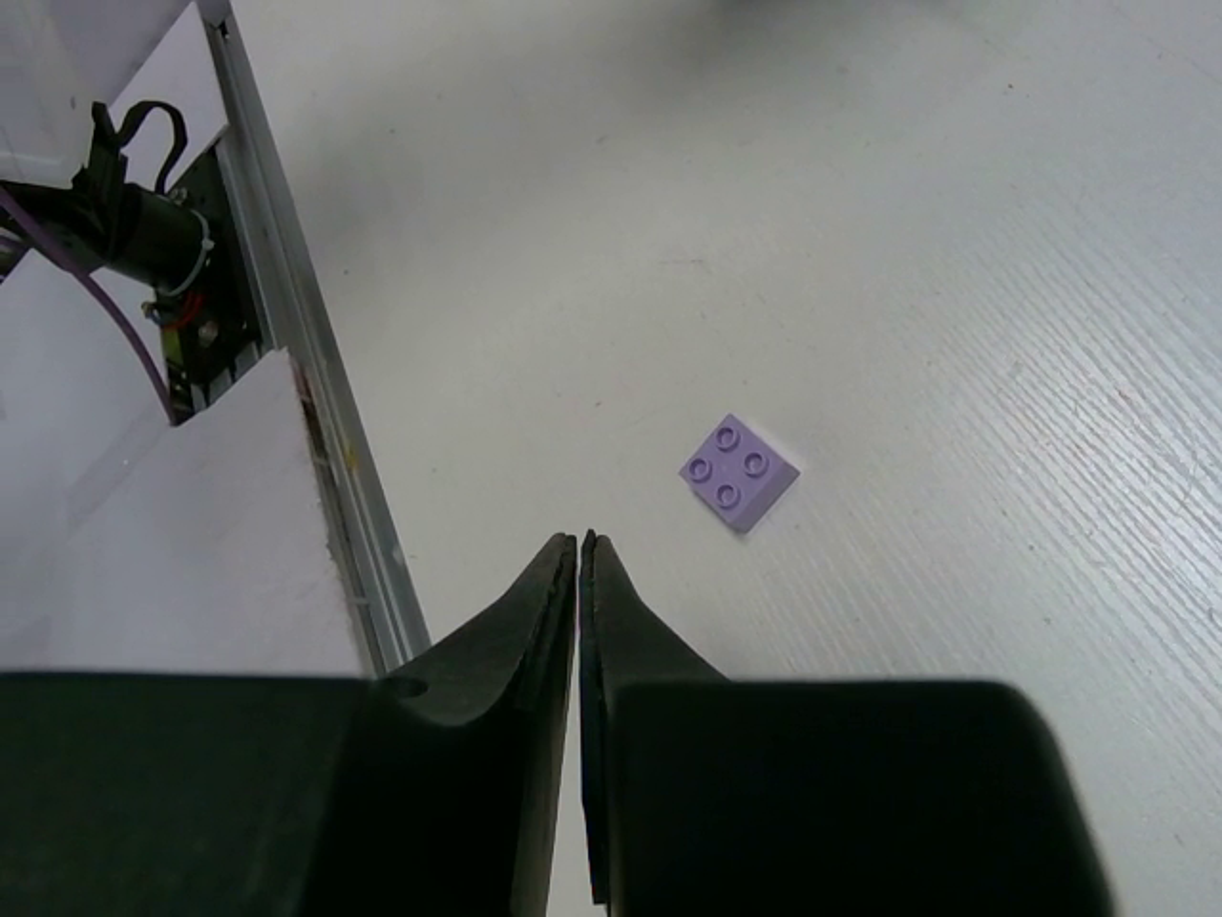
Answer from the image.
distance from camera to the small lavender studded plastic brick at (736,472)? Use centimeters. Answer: roughly 28.5 cm
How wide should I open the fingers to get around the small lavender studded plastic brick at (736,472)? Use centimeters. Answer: roughly 3.6 cm
